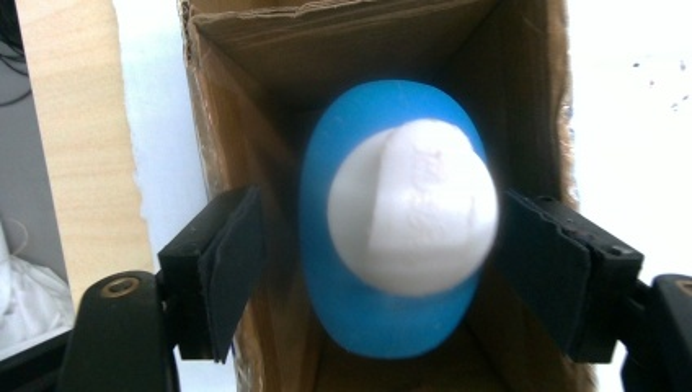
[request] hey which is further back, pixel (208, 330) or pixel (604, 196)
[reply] Pixel (604, 196).
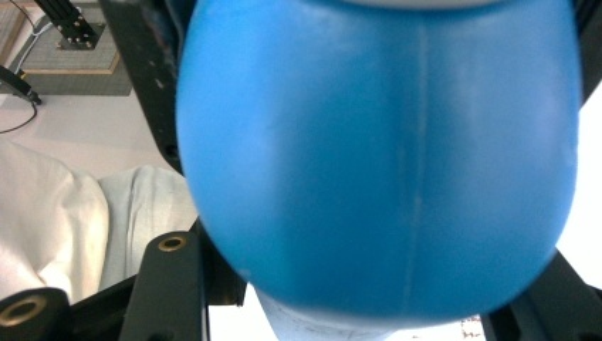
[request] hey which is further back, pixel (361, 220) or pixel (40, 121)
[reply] Pixel (40, 121).
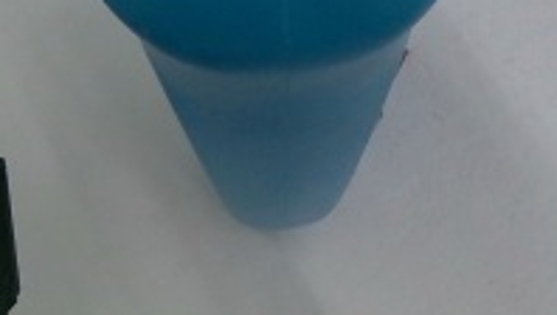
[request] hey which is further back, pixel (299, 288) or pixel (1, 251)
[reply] Pixel (299, 288).
